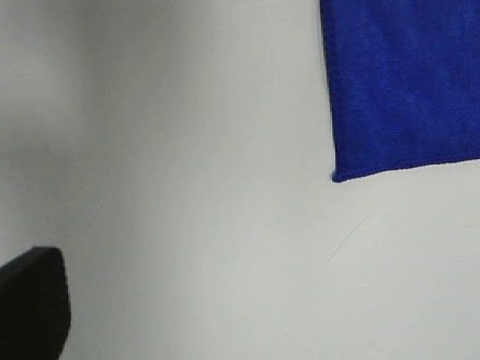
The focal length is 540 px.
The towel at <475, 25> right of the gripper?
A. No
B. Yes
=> B
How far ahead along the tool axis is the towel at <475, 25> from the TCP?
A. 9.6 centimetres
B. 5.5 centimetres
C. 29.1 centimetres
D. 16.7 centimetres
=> D
